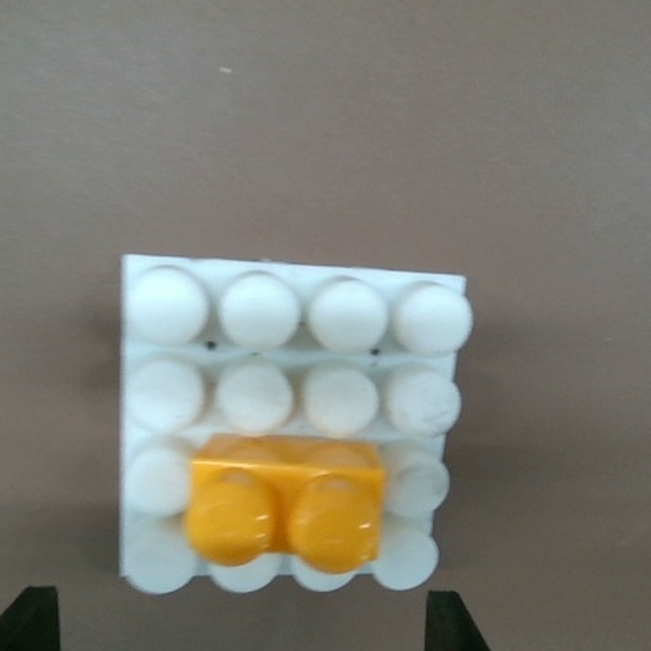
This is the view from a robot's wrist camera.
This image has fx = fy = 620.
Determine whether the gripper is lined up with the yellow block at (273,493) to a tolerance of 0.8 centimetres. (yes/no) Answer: no
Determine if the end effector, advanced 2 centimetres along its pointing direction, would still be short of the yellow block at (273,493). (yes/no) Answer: yes
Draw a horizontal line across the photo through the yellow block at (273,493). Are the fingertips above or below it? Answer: below
